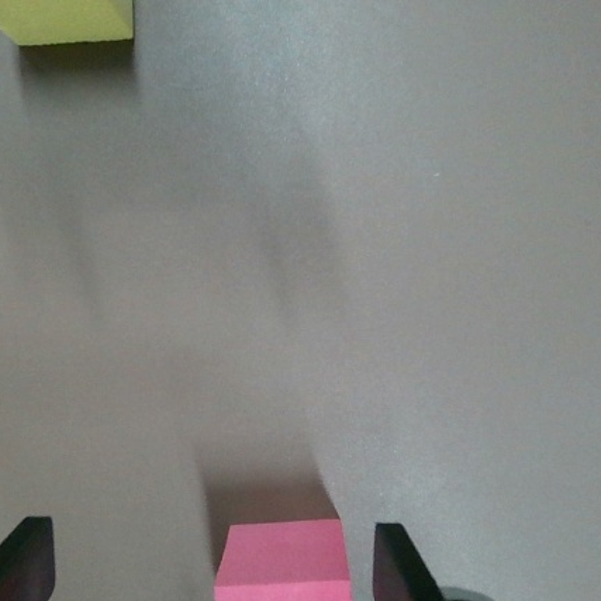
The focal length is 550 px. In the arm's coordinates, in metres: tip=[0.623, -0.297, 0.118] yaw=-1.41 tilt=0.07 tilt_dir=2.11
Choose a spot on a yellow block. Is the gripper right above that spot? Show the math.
Yellow block: at (30, 21)
Going straight down, the gripper lands at: (245, 434)
Gap right in the picture: about -0.093 m
Gap up in the picture: about 0.200 m
Picture right, in the arm's axes = (cos(yaw), sin(yaw)) = (cos(-1.41), sin(-1.41)) = (0.160, -0.987)
Picture up, in the arm's axes = (-sin(yaw), cos(yaw)) = (0.987, 0.160)
Move = gap right * picture right + gap up * picture up = -0.093 * (0.160, -0.987) + 0.200 * (0.987, 0.160) = (0.183, 0.124) m
Goal = tip + move = (0.623, -0.297) + (0.183, 0.124) = (0.806, -0.173) m
Length of the move = sqrt(0.183^2 + 0.124^2) = 0.221 m
Lined up (within 0.02 m)? 0.221 >= 0.02, so no
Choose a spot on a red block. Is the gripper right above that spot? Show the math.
Red block: at (283, 583)
Going straight down, the gripper lands at: (245, 434)
Gap right in the picture: about 0.019 m
Gap up in the picture: about -0.050 m
Picture right, in the arm's axes = (cos(yaw), sin(yaw)) = (cos(-1.41), sin(-1.41)) = (0.160, -0.987)
Picture up, in the arm's axes = (-sin(yaw), cos(yaw)) = (0.987, 0.160)
Move = gap right * picture right + gap up * picture up = 0.019 * (0.160, -0.987) + (-0.050) * (0.987, 0.160) = (-0.046, -0.027) m
Goal = tip + move = (0.623, -0.297) + (-0.046, -0.027) = (0.577, -0.324) m
Length of the move = sqrt((-0.046)^2 + (-0.027)^2) = 0.053 m
Lined up (within 0.02 m)? 0.053 >= 0.02, so no
